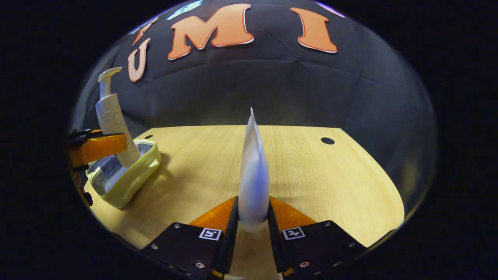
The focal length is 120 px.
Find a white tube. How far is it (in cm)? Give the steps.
Pixel: (255, 175)
Opposite edges: (241, 170), (268, 170)
Size in pixels = 268 − 241 = 27 px
Physical size ≈ 2.3 cm
Distance from the camera = focal length × physical size / size in pixels = 120 × 2.3 / 27 = 10.2 cm
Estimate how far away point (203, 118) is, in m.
0.508
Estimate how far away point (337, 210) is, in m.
0.157
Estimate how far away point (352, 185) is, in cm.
20.0
